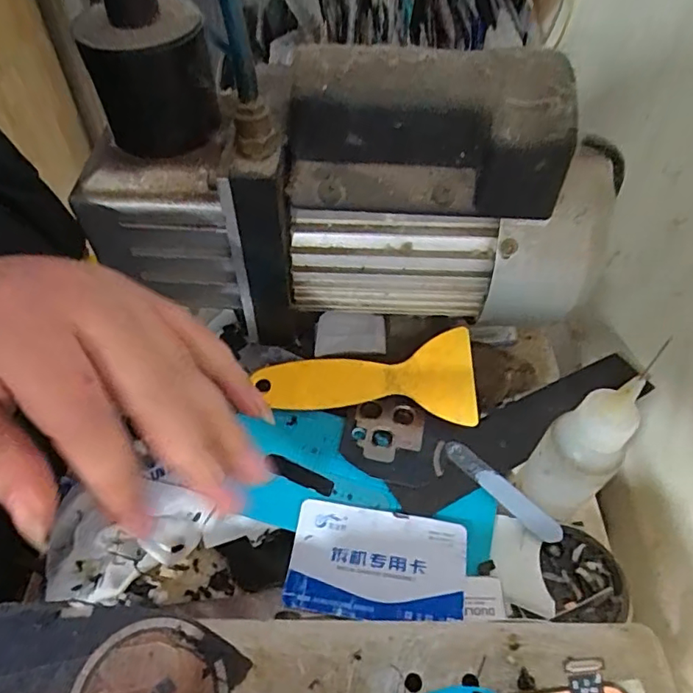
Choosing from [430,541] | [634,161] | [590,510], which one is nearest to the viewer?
[430,541]

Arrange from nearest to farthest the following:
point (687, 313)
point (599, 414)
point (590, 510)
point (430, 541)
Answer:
1. point (599, 414)
2. point (430, 541)
3. point (590, 510)
4. point (687, 313)

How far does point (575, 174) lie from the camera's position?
0.279 m

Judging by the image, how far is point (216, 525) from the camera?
0.922 feet

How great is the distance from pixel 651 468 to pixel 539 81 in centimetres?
26.6

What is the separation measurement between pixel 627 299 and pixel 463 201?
0.661 feet

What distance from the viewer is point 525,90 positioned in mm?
239

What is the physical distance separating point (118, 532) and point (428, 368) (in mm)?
189

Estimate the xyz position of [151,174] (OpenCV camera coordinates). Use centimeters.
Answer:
(-9.4, -8.2, 26.0)

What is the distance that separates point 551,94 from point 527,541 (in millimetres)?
215

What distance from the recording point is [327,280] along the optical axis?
294 mm

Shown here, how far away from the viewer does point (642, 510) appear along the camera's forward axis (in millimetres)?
372

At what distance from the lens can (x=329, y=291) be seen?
30.0cm

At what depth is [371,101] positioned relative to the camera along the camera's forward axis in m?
0.244

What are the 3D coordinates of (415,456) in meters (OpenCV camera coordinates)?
(0.038, 0.062, 0.301)

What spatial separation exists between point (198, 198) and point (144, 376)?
107mm

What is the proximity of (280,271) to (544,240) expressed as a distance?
0.136m

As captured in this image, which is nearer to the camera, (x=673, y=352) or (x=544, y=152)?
(x=544, y=152)

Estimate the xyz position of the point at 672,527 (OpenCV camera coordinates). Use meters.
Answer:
(0.205, 0.114, 0.343)

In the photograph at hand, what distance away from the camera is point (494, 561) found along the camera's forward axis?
0.275 m

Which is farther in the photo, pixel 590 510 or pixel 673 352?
pixel 673 352

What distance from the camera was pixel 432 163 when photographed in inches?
10.36
